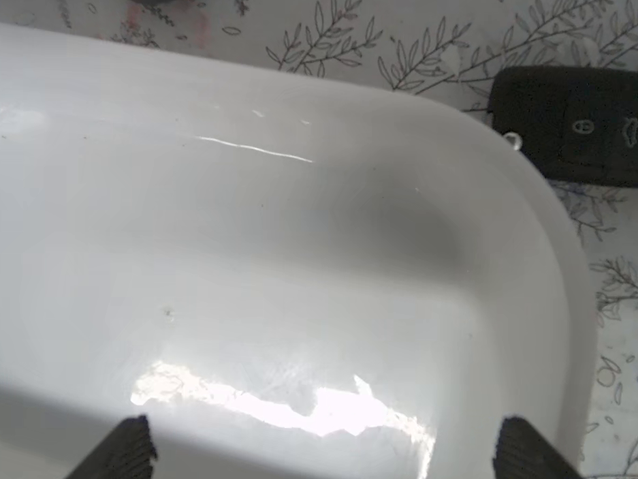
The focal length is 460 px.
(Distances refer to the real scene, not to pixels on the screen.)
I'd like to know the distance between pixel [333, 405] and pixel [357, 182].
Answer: 76 mm
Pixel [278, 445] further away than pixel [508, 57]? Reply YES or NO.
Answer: YES
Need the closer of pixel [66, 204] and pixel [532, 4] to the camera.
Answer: Pixel [532, 4]
